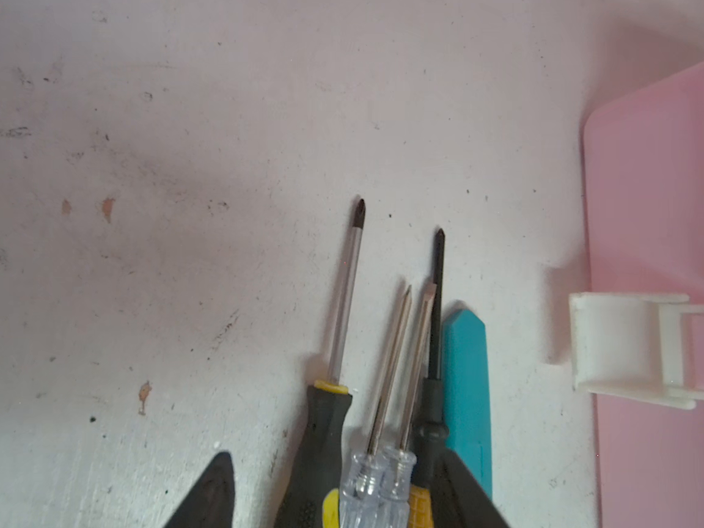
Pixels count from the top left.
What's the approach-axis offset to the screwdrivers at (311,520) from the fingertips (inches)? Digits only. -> 1.1
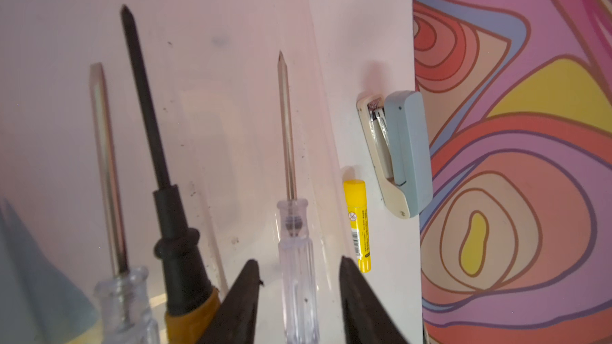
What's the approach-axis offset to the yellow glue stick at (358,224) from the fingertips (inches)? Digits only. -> 5.2
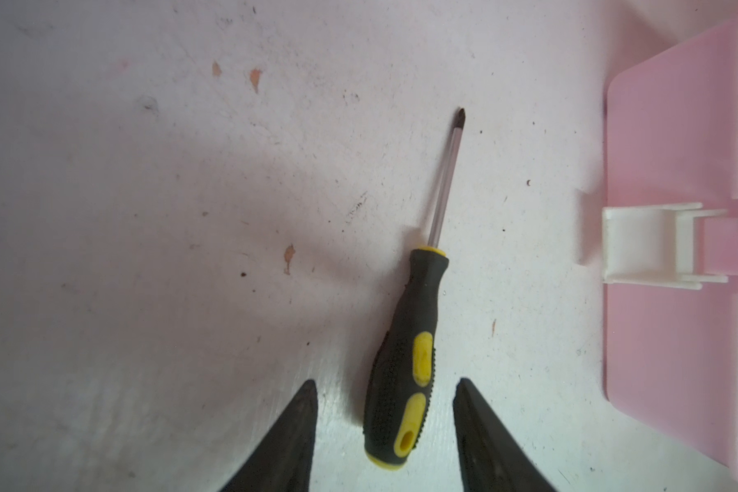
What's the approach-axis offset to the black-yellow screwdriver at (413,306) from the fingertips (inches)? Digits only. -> 1.3
